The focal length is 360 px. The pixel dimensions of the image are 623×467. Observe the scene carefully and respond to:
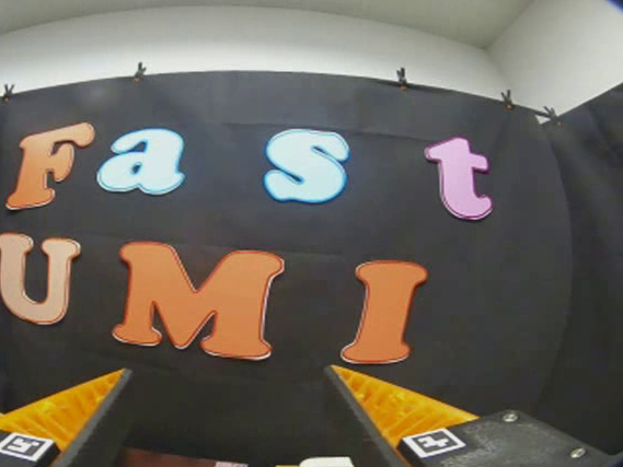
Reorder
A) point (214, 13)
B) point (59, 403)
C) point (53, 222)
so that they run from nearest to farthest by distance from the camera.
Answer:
point (59, 403) < point (53, 222) < point (214, 13)

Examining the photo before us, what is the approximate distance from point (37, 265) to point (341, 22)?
1955mm

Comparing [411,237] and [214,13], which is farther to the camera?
[214,13]

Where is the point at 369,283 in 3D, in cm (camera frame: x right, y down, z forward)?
(13.6, 12.9, 81.0)

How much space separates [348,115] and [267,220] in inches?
15.43

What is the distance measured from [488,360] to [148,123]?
1.16 meters

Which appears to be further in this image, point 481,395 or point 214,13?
point 214,13

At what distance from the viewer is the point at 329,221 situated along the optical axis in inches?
32.46

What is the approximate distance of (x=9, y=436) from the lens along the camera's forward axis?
54 millimetres

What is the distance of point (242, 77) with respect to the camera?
0.88 metres

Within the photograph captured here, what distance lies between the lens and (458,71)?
5.803ft

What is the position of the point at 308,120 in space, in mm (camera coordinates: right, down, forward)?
(2, -329, 877)

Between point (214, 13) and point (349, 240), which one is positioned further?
point (214, 13)

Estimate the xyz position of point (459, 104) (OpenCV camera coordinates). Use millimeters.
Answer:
(467, -441, 958)

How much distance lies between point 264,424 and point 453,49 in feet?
7.71

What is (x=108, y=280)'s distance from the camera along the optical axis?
0.74m

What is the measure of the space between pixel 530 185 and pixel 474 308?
472 mm

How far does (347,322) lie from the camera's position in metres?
0.79

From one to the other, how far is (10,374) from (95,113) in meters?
0.93

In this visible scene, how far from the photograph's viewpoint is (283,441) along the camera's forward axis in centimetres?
71.5

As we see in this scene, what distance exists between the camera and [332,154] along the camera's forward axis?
0.86m

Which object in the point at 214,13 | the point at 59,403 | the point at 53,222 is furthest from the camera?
the point at 214,13

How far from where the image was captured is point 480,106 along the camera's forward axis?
97.2 cm
